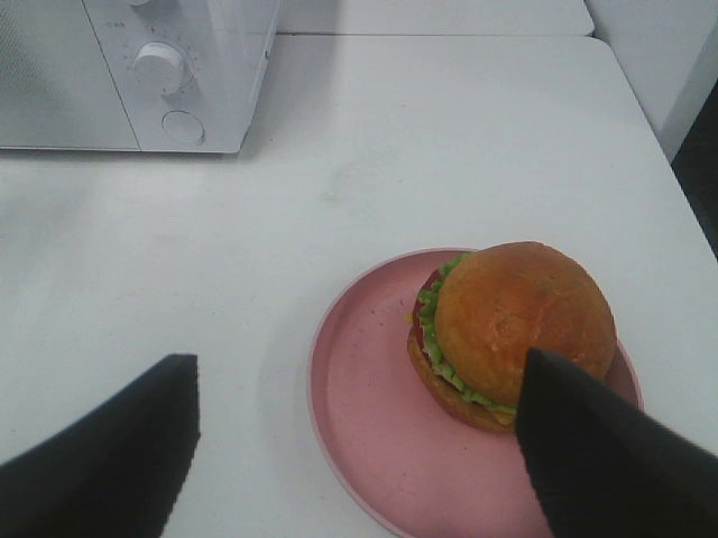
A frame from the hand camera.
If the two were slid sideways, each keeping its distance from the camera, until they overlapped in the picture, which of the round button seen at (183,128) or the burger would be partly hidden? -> the round button
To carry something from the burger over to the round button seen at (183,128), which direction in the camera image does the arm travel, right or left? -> left
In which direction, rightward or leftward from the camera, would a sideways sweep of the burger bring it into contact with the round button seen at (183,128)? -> leftward
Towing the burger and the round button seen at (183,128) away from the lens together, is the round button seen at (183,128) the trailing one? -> no
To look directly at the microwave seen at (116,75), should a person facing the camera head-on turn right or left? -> right
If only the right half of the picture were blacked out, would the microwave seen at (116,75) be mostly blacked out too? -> no
